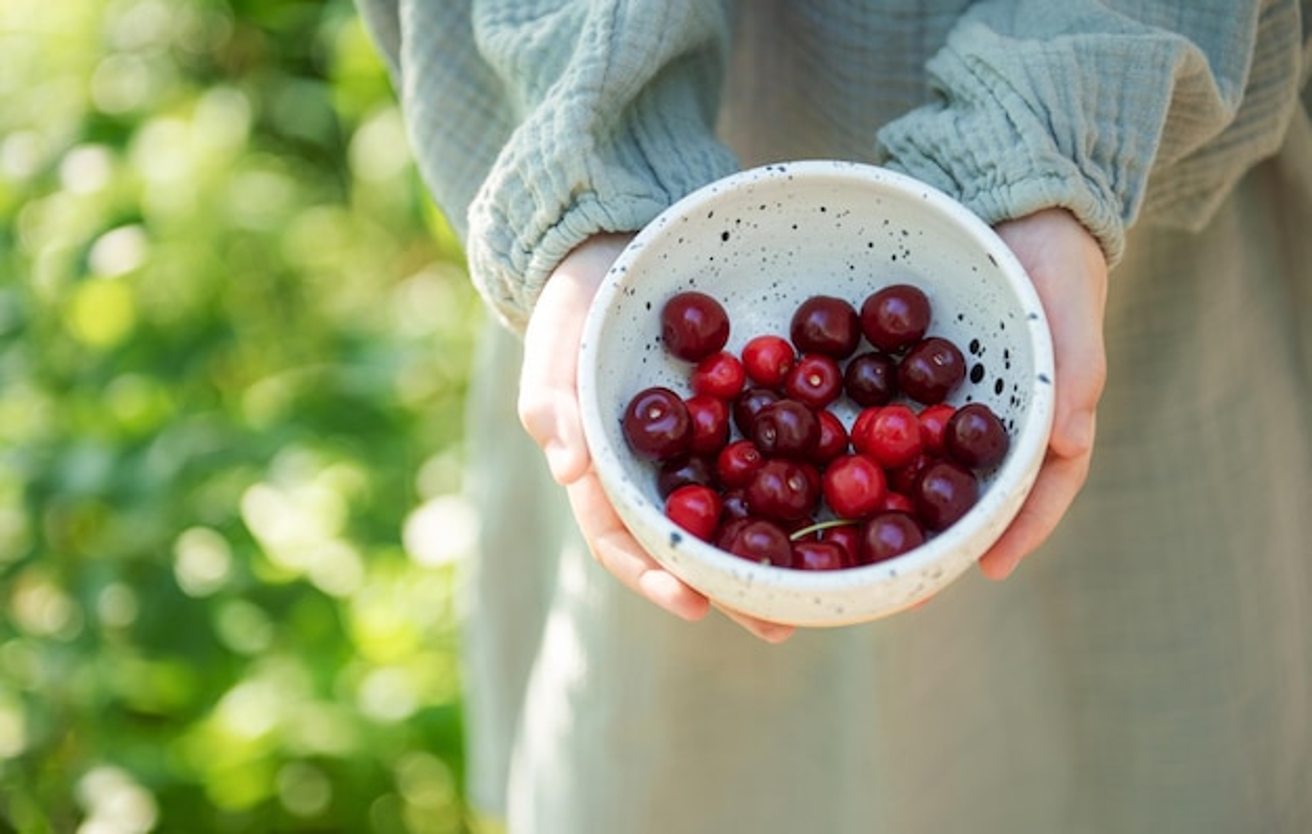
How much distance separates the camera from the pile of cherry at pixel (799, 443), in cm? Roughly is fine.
73 cm
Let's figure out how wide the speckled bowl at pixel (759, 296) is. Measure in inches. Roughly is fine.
5 in
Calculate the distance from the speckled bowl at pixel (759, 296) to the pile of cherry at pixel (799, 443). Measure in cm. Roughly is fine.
5 cm
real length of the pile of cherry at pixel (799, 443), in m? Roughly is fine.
0.12 m
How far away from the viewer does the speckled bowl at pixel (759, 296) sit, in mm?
751 mm
